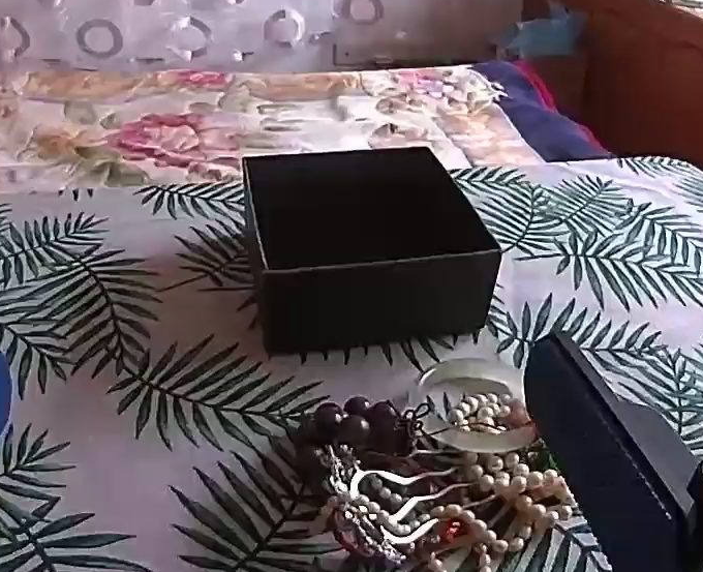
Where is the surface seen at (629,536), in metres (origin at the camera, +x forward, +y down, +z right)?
(0.080, 0.037, 0.040)

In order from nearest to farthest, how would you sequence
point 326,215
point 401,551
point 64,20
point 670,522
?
1. point 670,522
2. point 401,551
3. point 326,215
4. point 64,20

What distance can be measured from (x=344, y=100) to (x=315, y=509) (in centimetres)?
125.5

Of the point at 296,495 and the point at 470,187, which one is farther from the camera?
the point at 470,187

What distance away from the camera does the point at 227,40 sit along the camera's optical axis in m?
2.085

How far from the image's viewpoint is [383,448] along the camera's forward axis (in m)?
0.273

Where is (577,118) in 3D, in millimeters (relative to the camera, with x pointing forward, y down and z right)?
(2026, -538, 784)

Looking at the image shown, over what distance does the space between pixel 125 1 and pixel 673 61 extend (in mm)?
1771

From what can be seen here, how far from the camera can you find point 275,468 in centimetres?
28.7

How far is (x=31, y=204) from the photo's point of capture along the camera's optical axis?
44.8cm

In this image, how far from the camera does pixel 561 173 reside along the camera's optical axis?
1.749ft

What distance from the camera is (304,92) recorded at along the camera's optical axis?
144.3 centimetres

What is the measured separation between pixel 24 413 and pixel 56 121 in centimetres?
110.0

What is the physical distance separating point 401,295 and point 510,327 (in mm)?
81

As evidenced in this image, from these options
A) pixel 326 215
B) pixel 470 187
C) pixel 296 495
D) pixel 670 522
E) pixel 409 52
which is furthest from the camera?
pixel 409 52

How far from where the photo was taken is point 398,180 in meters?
0.432

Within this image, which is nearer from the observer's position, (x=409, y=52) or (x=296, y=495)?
(x=296, y=495)

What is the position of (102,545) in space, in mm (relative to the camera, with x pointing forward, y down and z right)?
(242, 116, -100)

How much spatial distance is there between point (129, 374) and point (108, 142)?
97.4 centimetres

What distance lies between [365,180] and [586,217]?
185 millimetres

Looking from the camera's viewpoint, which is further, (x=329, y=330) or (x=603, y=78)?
(x=603, y=78)

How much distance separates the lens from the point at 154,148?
1164 millimetres

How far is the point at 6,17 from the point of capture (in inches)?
71.29
